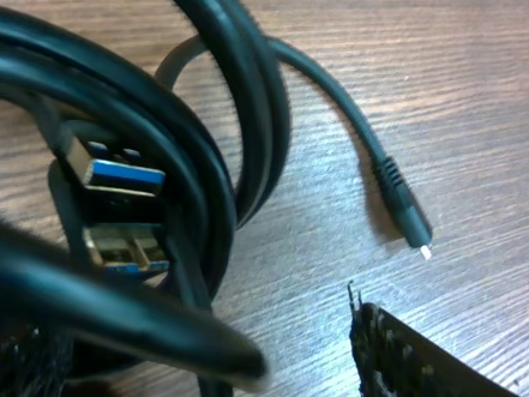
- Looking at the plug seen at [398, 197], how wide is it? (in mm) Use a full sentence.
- The estimated width of the plug seen at [398, 197] is 12 mm.
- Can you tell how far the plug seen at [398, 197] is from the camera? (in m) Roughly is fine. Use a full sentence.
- From the viewpoint of this photo, the plug seen at [398, 197] is 0.16 m away.
